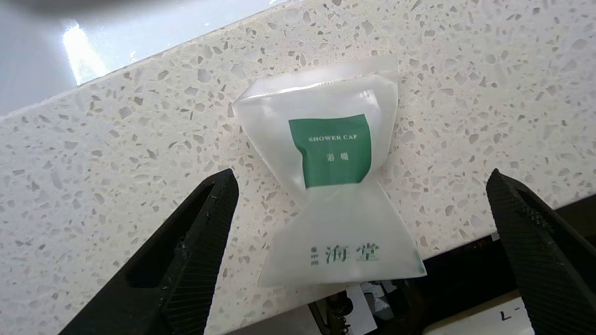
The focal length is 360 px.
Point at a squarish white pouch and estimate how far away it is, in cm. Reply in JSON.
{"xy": [333, 181], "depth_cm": 12.2}
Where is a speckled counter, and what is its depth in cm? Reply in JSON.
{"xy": [93, 192], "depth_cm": 15.7}
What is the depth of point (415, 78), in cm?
15.3
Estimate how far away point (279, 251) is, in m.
0.134
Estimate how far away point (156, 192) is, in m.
0.158
